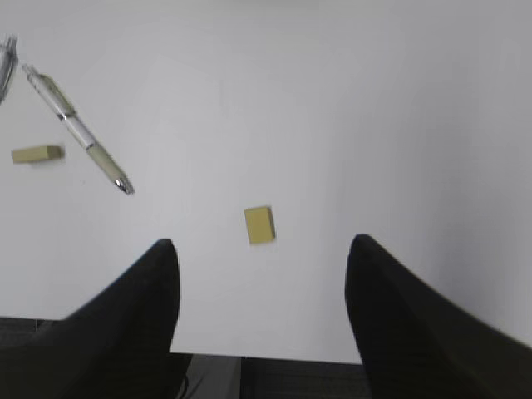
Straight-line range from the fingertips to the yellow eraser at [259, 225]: 23.9 cm.
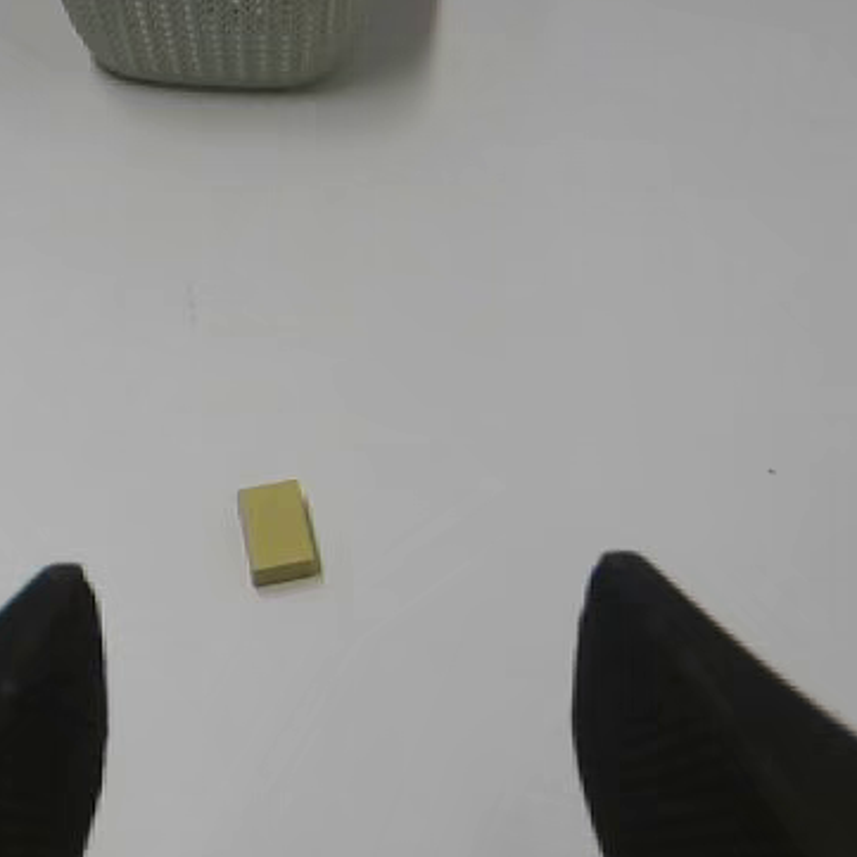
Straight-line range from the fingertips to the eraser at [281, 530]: 25.8 cm.
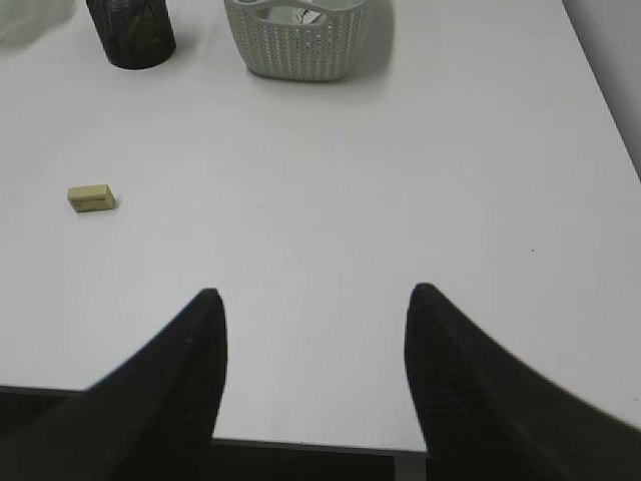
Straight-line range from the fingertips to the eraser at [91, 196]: 34.7 cm.
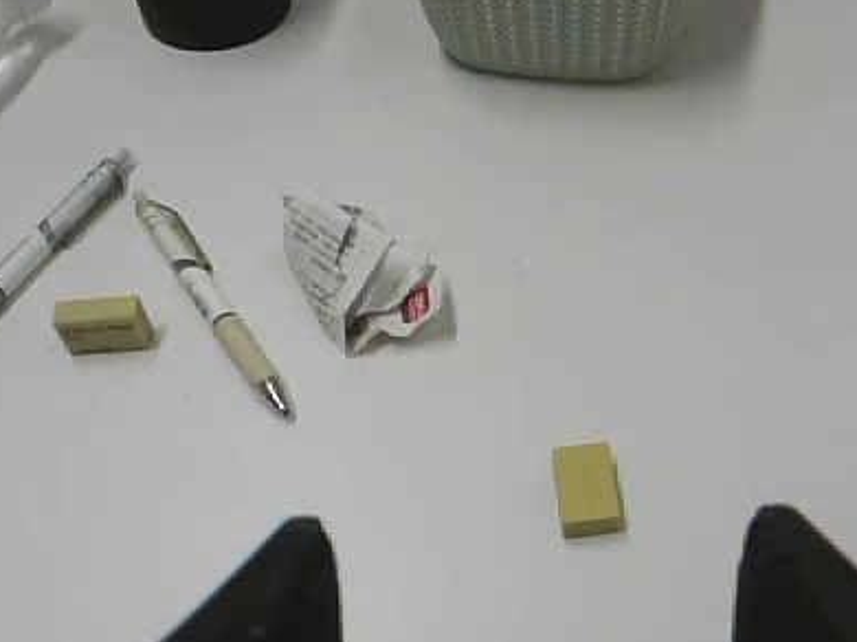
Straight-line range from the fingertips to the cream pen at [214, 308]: 34.8 cm.
